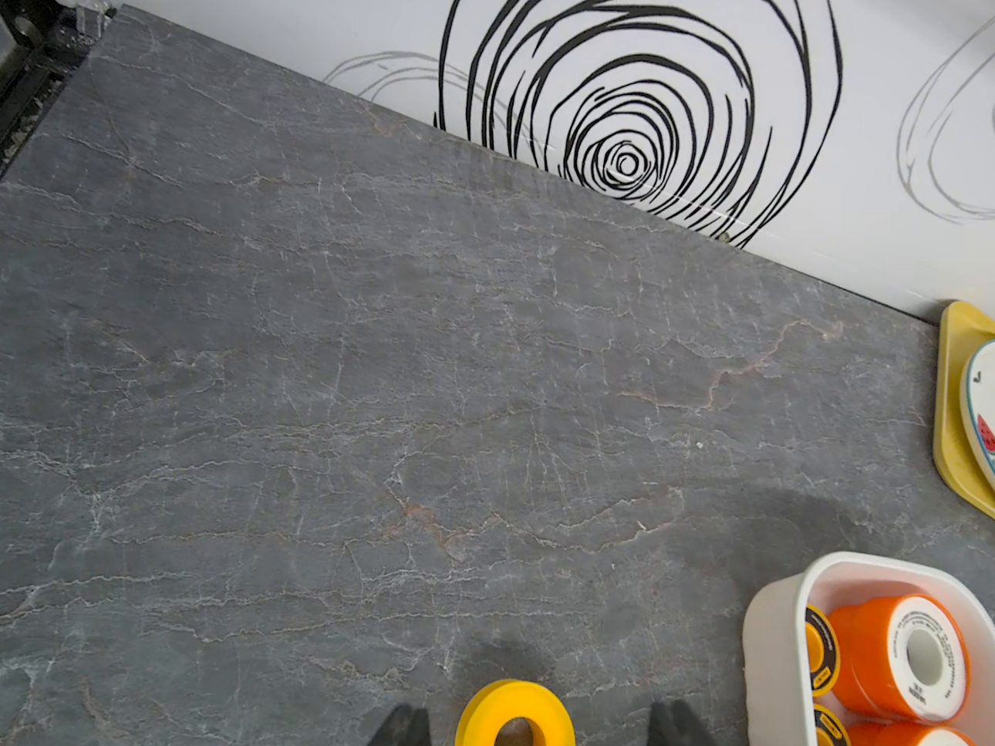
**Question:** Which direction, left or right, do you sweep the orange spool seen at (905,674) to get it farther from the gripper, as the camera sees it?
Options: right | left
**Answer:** right

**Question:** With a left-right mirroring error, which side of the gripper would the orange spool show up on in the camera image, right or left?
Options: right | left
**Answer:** left

